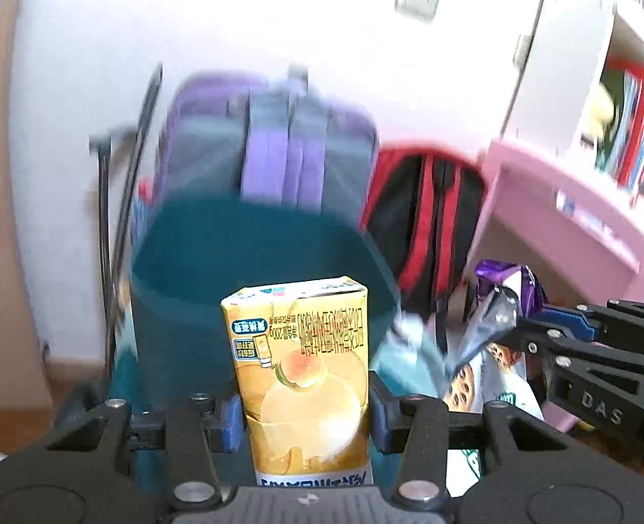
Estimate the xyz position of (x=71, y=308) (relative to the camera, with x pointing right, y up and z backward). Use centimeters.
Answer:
(-57.9, -10.1, -74.6)

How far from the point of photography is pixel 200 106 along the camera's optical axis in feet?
1.425

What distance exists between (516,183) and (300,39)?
0.509m

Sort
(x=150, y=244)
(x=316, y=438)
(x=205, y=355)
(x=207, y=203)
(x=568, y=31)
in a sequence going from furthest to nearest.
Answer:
1. (x=568, y=31)
2. (x=207, y=203)
3. (x=150, y=244)
4. (x=205, y=355)
5. (x=316, y=438)

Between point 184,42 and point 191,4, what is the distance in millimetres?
71

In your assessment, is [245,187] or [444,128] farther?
[444,128]

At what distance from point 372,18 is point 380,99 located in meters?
0.163

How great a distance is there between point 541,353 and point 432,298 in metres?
0.644

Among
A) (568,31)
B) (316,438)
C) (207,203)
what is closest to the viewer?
(316,438)

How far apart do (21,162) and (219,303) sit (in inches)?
20.39

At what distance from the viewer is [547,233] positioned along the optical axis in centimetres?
63.0

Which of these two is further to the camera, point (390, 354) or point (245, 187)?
point (390, 354)

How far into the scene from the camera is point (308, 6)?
1.848 feet

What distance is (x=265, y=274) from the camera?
479mm

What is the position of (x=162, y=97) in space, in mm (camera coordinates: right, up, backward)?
(-275, 292, -586)

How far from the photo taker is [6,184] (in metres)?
0.493

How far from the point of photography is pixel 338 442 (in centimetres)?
10.6

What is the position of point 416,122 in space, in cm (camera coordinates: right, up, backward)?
(19.1, 28.2, -72.3)

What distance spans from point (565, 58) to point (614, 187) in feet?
0.959

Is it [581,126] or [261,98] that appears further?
[581,126]

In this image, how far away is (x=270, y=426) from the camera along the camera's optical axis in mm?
104

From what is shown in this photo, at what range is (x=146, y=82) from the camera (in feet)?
1.850

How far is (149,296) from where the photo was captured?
24.4 centimetres
